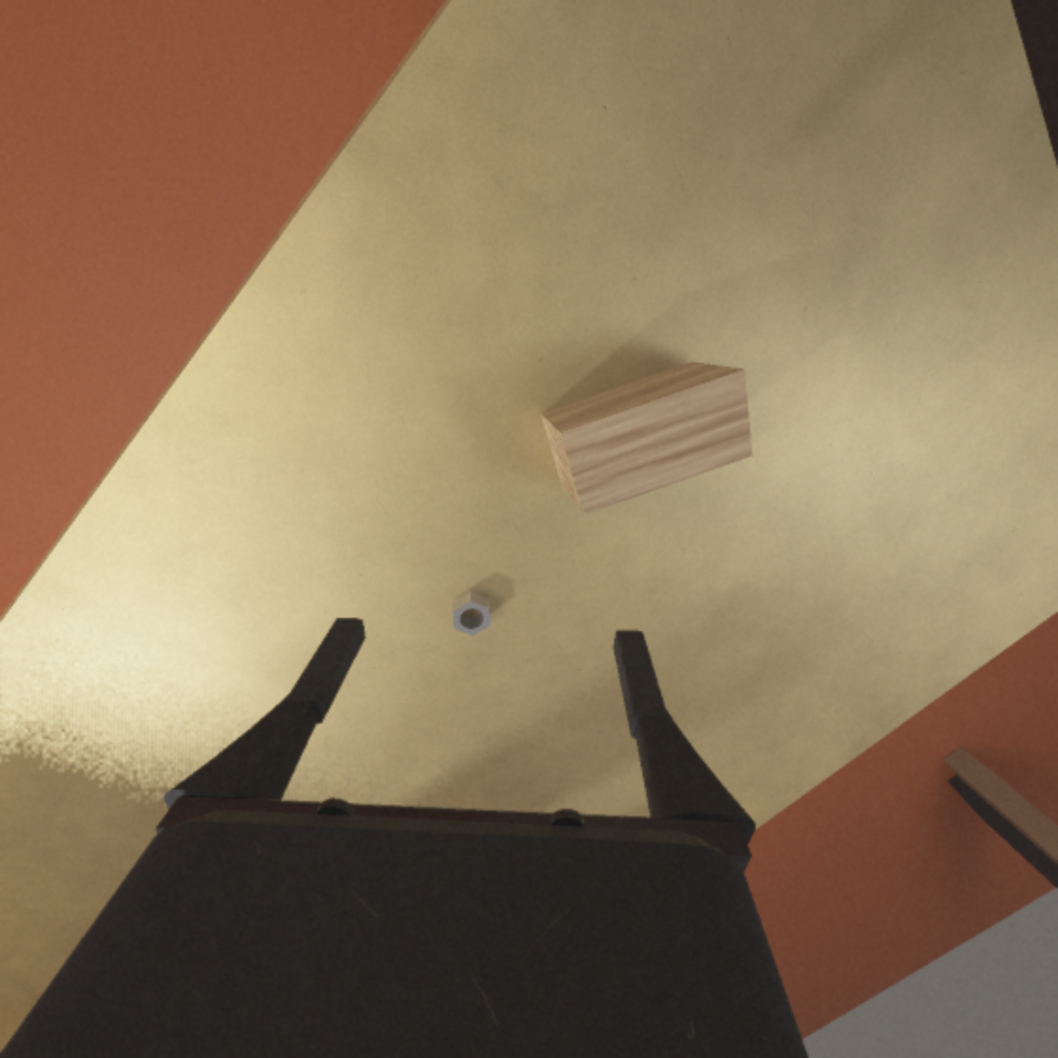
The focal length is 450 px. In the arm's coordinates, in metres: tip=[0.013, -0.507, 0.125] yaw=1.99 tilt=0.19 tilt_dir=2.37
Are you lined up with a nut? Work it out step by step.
Nut: at (471, 622)
Spot straight below the gripper: (471, 492)
Error right in the picture ≈ -0.002 m
Error up in the picture ≈ -0.074 m
Picture right, in the arm's axes = (cos(yaw), sin(yaw)) = (cos(1.99), sin(1.99)) = (-0.407, 0.913)
Picture up, in the arm's axes = (-sin(yaw), cos(yaw)) = (-0.913, -0.407)
Move = error right × picture right + error up × picture up = -0.002 × (-0.407, 0.913) + (-0.074) × (-0.913, -0.407) = (0.068, 0.028) m
Goal = tip + move = (0.013, -0.507) + (0.068, 0.028) = (0.081, -0.479) m
Length of the move = √(0.068² + 0.028²) = 0.074 m
Lined up (within 0.02 m)? 0.074 ≥ 0.02, so no
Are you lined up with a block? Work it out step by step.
Block: at (650, 433)
Spot straight below the gripper: (471, 492)
Error right in the picture ≈ 0.069 m
Error up in the picture ≈ 0.039 m
Picture right, in the arm's axes = (cos(yaw), sin(yaw)) = (cos(1.99), sin(1.99)) = (-0.407, 0.913)
Picture up, in the arm's axes = (-sin(yaw), cos(yaw)) = (-0.913, -0.407)
Move = error right × picture right + error up × picture up = 0.069 × (-0.407, 0.913) + 0.039 × (-0.913, -0.407) = (-0.064, 0.047) m
Goal = tip + move = (0.013, -0.507) + (-0.064, 0.047) = (-0.051, -0.460) m
Length of the move = √((-0.064)² + 0.047²) = 0.079 m
Lined up (within 0.02 m)? 0.079 ≥ 0.02, so no
